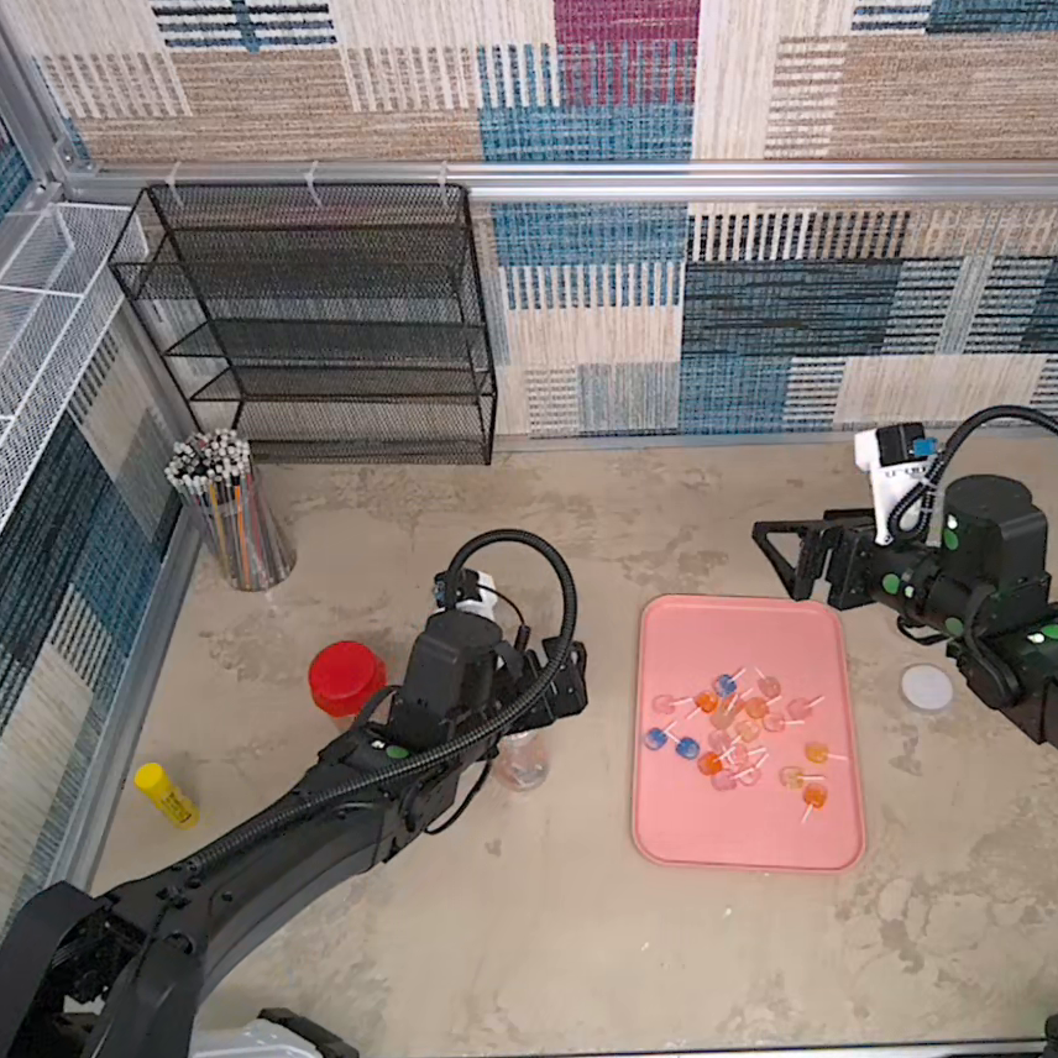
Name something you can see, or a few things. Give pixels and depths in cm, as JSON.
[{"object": "white jar lid", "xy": [922, 686], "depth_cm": 99.8}, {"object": "white wire mesh basket", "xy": [50, 296], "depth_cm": 89.2}, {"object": "pile of lollipop candies", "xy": [738, 728], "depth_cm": 96.8}, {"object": "yellow lid jar", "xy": [152, 778], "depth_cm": 84.6}, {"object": "cup of coloured pencils", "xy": [218, 467], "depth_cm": 95.9}, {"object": "black wire shelf rack", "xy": [314, 323], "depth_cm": 112.5}]
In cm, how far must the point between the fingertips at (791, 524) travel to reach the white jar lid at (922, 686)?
29.9
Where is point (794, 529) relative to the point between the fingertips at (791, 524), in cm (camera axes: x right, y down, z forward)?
-1.3, 0.5, -8.2
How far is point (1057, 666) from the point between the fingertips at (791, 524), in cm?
27.5
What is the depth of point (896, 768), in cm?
94.4
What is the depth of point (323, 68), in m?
0.880
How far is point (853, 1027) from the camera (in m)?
0.796
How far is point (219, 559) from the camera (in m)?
1.054
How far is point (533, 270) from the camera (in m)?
1.077
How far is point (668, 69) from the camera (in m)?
0.895
